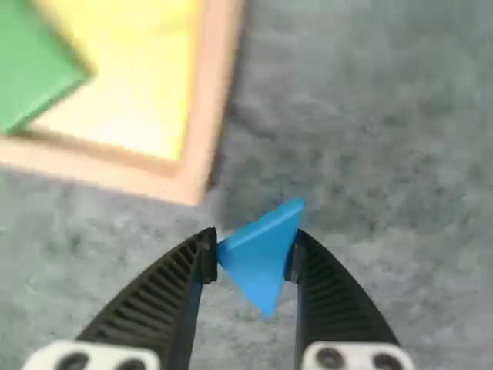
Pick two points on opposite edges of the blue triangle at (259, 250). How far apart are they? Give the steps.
Actual span ≈ 2.3 cm
Opposite edges: (223, 240), (287, 259)
Span in pixels = √((287 − 223)² + (259 − 240)²) = 67 px
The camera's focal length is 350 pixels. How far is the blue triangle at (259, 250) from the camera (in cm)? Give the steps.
Depth = focal length × actual span / span in pixels = 350 × 2.3 / 67 = 12.0 cm
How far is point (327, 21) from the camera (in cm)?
10.0
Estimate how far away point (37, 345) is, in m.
0.161
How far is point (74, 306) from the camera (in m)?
0.149
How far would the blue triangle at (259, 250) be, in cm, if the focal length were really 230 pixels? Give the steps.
Depth = focal length × actual span / span in pixels = 230 × 2.3 / 67 = 7.9 cm
